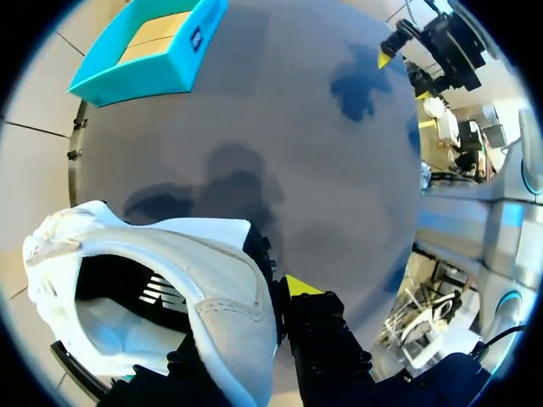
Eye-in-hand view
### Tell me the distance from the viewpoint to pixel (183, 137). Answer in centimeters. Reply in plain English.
From where the picture was taken, pixel (183, 137) is about 30.5cm away.

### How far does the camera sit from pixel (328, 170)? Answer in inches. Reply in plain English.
The range from the camera to pixel (328, 170) is 13.8in.

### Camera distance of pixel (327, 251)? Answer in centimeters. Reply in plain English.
Pixel (327, 251) lies at roughly 37.0cm from the camera.

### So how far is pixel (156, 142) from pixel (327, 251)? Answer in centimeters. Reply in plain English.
distance from pixel (156, 142) to pixel (327, 251) is roughly 43.2cm

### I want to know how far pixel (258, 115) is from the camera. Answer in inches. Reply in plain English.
From where the picture was taken, pixel (258, 115) is about 12.6in away.

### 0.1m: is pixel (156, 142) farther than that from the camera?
yes

